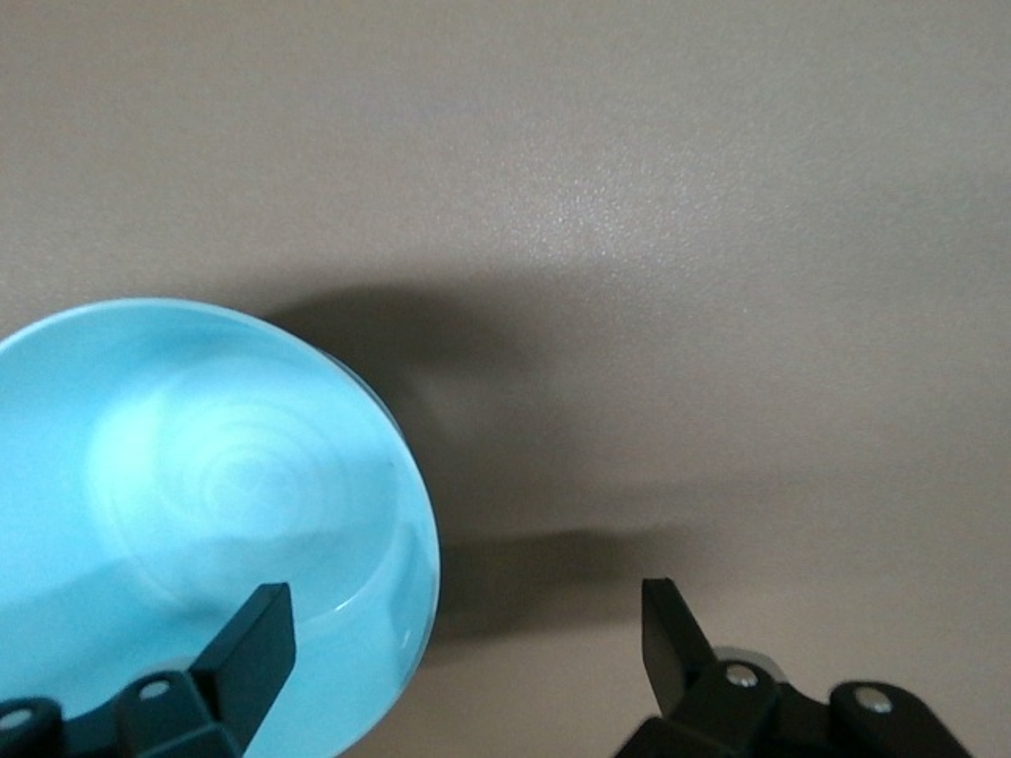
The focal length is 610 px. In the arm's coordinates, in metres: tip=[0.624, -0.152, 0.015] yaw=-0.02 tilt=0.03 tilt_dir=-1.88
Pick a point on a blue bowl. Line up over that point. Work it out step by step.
Blue bowl: pixel (195, 458)
Spot straight below the gripper: (475, 555)
Gap right in the image ≈ -0.084 m
Gap up in the image ≈ 0.034 m
Image right, in the arm's axes = (cos(yaw), sin(yaw)) = (cos(-0.02), sin(-0.02)) = (1.000, -0.020)
Image up, in the arm's axes = (-sin(yaw), cos(yaw)) = (0.020, 1.000)
Move = gap right · image right + gap up · image up = -0.084 · (1.000, -0.020) + 0.034 · (0.020, 1.000) = (-0.083, 0.036) m
New position = tip + move = (0.624, -0.152) + (-0.083, 0.036) = (0.541, -0.116) m
Length of the move = √((-0.083)² + 0.036²) = 0.090 m
Lined up to begin with (within 0.02 m)? 0.090 ≥ 0.02, so no
